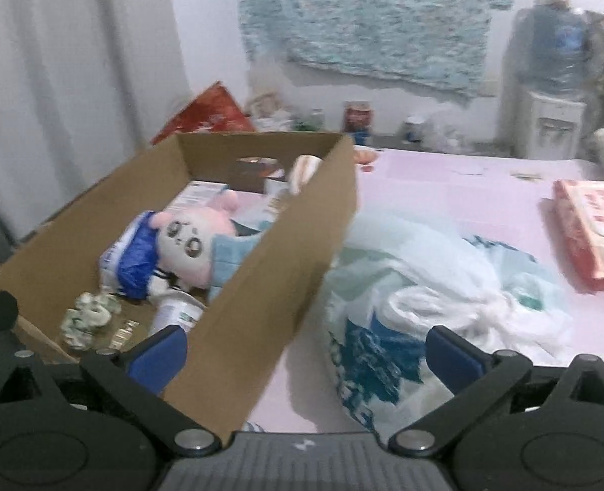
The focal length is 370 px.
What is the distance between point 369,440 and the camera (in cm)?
5.9

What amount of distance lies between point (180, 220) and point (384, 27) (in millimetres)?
1604

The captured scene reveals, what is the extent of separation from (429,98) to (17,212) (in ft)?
6.267

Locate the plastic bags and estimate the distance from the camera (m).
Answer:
[429,286], 0.254 m

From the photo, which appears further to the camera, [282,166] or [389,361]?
[282,166]

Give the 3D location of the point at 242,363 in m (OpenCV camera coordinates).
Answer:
(-0.046, 0.091, 0.280)

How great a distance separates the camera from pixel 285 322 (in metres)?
0.348

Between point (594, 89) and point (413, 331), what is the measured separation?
202.2 centimetres

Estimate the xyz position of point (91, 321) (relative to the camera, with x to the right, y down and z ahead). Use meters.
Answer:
(-0.234, 0.082, 0.366)

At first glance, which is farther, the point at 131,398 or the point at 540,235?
the point at 540,235

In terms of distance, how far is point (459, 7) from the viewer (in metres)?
1.401

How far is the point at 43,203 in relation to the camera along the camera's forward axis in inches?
50.38

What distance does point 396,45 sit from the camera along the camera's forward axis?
1579 millimetres

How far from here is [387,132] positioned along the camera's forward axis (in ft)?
6.065

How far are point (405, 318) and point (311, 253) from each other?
0.553 feet

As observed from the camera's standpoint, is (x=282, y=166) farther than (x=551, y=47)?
No

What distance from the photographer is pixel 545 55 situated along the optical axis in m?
1.341

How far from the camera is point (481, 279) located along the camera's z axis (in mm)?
253
